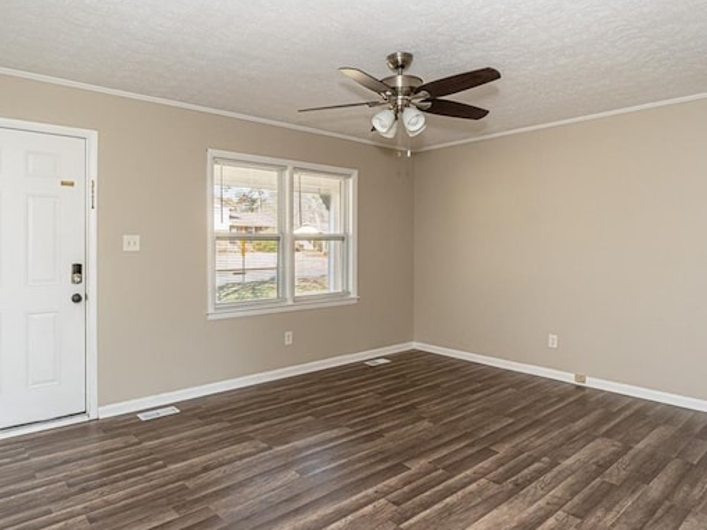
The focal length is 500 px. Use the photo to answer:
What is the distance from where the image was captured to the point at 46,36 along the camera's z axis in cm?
269

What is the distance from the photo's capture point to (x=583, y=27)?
9.09 ft

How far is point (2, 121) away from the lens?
318 cm

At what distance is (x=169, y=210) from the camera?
402 cm

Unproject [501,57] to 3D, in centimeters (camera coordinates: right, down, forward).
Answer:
(92, -129, 317)

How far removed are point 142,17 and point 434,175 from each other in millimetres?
4047

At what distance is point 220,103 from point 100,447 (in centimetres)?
275

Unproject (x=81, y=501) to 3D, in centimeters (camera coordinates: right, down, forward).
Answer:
(-141, 123, 252)

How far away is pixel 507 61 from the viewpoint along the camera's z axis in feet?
10.7

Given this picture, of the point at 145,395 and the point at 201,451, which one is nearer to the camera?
the point at 201,451

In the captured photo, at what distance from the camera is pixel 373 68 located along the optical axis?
3.31 m

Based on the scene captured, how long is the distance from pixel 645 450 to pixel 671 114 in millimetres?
2656

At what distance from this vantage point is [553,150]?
496 centimetres

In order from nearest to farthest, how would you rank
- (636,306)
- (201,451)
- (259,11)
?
(259,11) → (201,451) → (636,306)

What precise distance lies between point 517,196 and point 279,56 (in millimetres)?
3141

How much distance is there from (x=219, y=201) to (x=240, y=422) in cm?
193

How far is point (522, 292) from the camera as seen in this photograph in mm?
5295

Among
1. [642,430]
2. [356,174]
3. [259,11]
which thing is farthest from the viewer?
[356,174]

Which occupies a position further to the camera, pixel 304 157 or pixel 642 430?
pixel 304 157

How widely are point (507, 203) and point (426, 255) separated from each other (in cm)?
117

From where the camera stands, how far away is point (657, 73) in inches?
139

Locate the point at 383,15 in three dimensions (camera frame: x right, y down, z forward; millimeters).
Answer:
(149, -1275, 2559)

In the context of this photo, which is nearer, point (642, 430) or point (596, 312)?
point (642, 430)
